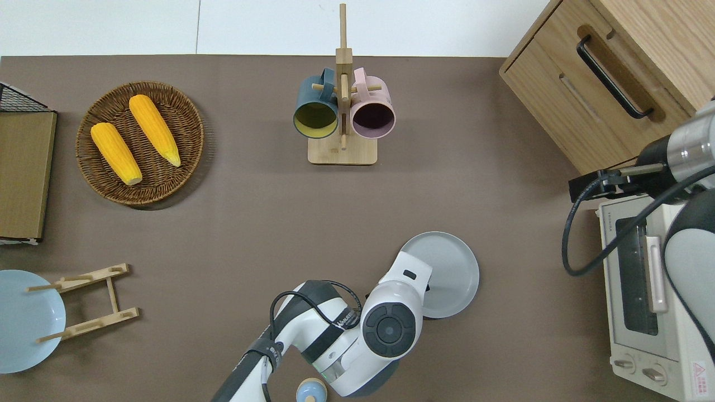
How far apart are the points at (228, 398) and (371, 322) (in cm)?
18.5
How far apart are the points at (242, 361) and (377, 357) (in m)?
0.166
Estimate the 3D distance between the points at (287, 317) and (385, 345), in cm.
13.7
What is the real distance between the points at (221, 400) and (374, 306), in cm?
20.5
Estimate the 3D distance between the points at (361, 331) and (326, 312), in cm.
6.8
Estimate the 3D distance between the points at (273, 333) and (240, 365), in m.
0.057
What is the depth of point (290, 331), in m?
0.515
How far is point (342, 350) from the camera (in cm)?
53.3
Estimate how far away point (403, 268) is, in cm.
64.2
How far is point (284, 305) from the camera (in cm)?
55.9
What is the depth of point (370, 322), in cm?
49.7
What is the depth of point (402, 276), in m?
0.637
